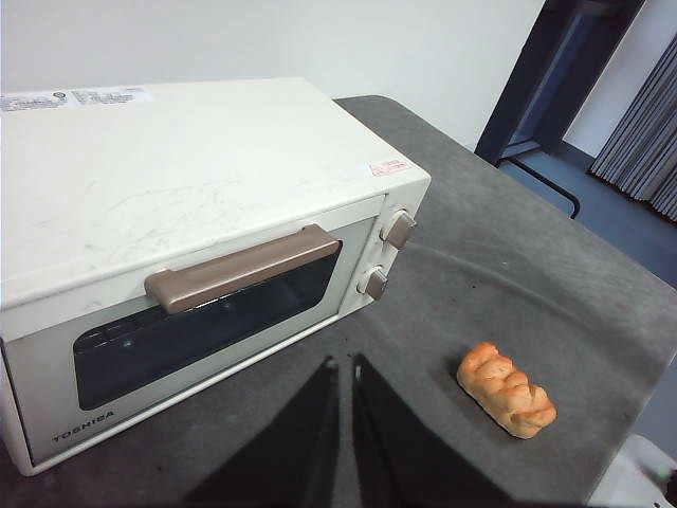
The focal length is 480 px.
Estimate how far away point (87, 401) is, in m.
0.323
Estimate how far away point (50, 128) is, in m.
0.339
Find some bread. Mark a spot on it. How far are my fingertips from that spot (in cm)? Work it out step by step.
Where the fingertips would meet: at (350, 370), depth ≈ 12.3 cm
Bread: at (506, 389), depth ≈ 49.9 cm
Forward = object depth - fingertip depth = 49.9 - 12.3 = 37.6 cm
Right of the fingertips ≈ 16.4 cm
Down from the fingertips ≈ 11.1 cm
Distance = sqrt(forward^2 + right^2 + down^2) = sqrt(37.6^2 + 16.4^2 + 11.1^2) = 42.5 cm
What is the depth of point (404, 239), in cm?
46.2
